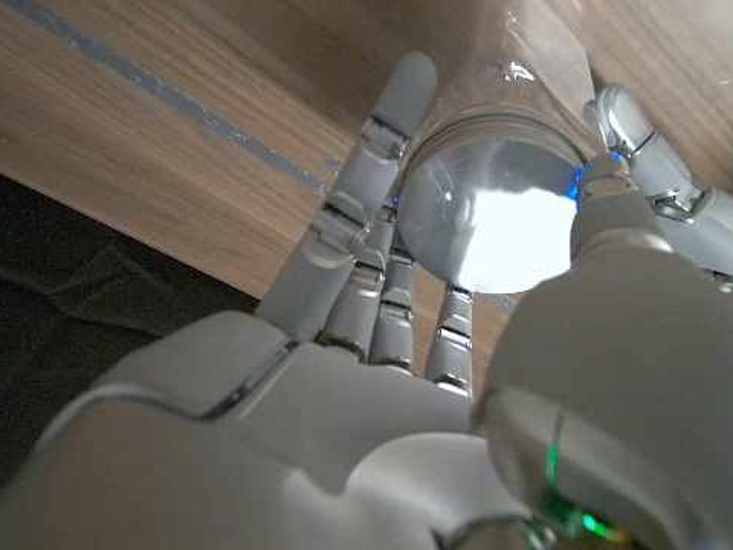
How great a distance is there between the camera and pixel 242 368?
2.55 inches

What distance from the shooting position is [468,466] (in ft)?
0.168

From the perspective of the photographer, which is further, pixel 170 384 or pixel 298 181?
pixel 298 181

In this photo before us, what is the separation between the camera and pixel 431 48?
0.180 metres

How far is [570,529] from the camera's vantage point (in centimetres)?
4.2

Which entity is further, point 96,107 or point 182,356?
point 96,107

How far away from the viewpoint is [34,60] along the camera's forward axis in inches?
9.35

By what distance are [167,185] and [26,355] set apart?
250 mm

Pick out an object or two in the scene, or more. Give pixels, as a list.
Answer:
- round shiny lid (490, 214)

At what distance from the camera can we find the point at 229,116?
0.235 metres

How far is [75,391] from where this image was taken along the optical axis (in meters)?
0.385

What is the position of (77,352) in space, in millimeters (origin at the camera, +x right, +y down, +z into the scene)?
(-304, 77, 397)

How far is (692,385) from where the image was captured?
1.71 inches

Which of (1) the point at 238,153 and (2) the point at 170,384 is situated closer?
(2) the point at 170,384

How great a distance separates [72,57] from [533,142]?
0.274 metres

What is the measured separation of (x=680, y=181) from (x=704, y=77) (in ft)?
0.159

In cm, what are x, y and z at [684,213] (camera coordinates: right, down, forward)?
(17.5, -3.2, 16.7)

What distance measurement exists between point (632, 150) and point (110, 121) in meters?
0.329
